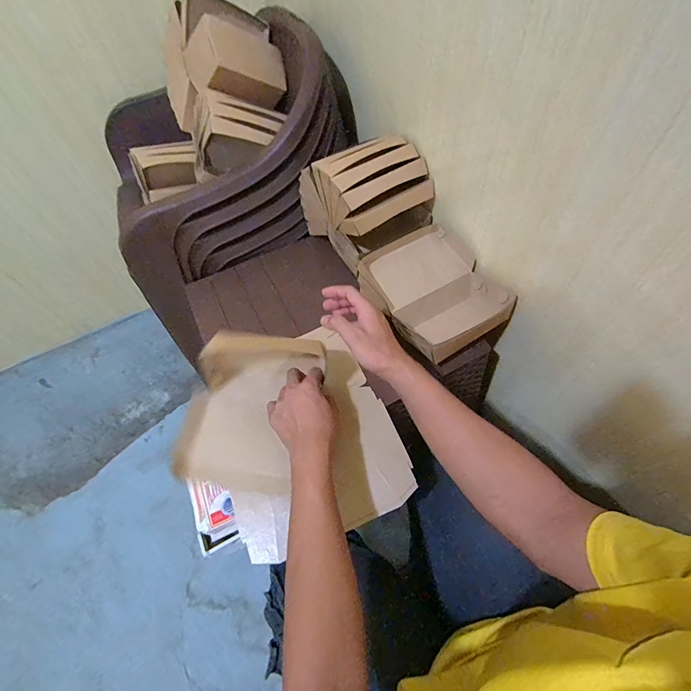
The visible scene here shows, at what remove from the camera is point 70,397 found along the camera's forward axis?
136.8 cm

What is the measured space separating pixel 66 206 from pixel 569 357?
4.733ft

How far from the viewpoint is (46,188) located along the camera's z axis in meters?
1.135

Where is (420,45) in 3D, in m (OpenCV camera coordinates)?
(0.117, -0.462, 0.551)

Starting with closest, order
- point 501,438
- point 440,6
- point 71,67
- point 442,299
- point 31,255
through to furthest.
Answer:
point 501,438
point 440,6
point 442,299
point 71,67
point 31,255

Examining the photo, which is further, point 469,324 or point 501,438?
point 469,324

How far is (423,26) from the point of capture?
1.735 ft

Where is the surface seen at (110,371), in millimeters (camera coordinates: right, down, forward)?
(-859, 95, 1399)

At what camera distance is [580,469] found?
63.3 centimetres

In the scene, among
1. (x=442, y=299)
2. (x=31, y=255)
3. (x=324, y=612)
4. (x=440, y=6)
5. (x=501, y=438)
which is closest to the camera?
(x=324, y=612)

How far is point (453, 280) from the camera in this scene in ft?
2.160

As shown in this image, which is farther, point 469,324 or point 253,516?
point 469,324

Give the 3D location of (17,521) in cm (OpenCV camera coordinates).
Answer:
(-96.8, 52.2, 114.9)

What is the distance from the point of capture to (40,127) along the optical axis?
40.58 inches

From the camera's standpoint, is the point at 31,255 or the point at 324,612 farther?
the point at 31,255

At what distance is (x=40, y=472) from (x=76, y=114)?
108.1cm

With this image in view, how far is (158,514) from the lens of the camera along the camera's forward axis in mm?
1074

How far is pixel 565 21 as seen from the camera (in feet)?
1.164

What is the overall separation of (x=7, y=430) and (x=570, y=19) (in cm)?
178.1

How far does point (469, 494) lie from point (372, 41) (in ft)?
2.473

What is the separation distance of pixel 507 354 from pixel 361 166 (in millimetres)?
440

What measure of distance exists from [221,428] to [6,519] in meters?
1.071

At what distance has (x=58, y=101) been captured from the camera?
100.2 centimetres
